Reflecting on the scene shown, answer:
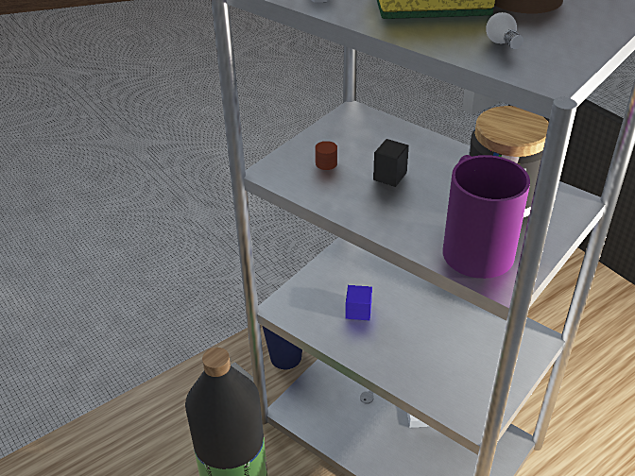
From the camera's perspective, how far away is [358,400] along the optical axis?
117.7 centimetres

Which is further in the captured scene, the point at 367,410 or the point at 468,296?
the point at 367,410

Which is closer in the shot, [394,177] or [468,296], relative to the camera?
[468,296]

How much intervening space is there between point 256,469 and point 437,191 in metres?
0.420

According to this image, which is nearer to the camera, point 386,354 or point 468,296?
point 468,296

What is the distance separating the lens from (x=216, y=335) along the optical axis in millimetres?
2187

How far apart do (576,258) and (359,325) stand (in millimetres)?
625

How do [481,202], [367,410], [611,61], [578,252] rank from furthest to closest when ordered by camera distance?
[578,252]
[367,410]
[481,202]
[611,61]

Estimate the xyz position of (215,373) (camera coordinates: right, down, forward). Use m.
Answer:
(-0.114, 0.152, 0.861)

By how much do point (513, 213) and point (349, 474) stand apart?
1.814 feet

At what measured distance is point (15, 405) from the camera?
2.017 metres

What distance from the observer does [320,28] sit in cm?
67.3

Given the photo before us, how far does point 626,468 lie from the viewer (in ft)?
3.599

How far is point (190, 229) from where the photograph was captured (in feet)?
8.351

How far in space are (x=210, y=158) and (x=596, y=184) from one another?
175.3 centimetres

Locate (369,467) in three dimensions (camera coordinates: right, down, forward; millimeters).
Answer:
(75, 326, 1089)

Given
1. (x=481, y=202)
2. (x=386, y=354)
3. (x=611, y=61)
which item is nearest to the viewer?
(x=611, y=61)

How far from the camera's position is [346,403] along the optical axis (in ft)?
3.849

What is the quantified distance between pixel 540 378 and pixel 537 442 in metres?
0.221

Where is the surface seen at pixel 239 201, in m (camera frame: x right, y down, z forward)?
(-0.090, -0.042, 0.886)

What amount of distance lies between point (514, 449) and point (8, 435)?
4.481 feet

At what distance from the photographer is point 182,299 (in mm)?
2298

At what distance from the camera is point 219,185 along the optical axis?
2.724m
